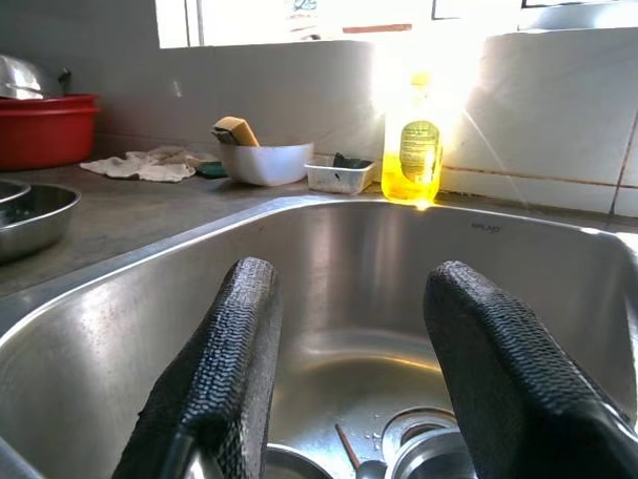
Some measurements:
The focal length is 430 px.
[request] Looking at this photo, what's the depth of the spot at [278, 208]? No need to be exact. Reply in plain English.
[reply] Looks like 19 inches.
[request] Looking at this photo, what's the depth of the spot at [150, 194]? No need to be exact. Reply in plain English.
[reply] Looks like 21 inches.
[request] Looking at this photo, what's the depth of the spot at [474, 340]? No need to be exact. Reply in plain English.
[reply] Looks like 3 inches.
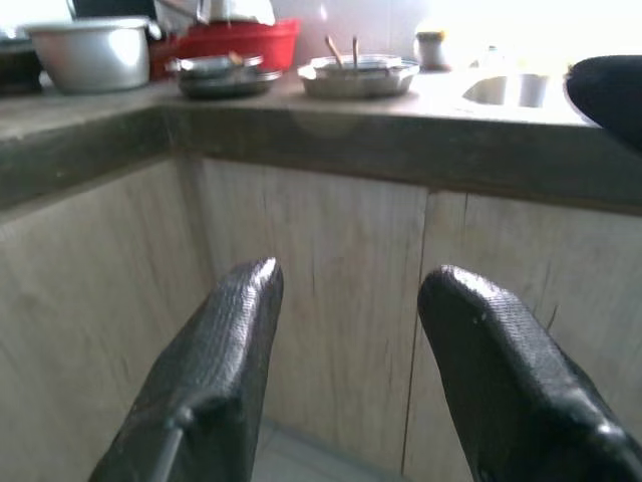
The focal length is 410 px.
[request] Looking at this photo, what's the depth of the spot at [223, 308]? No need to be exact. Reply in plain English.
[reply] Looks like 3 inches.
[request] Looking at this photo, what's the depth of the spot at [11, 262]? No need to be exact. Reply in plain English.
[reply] Looks like 20 inches.
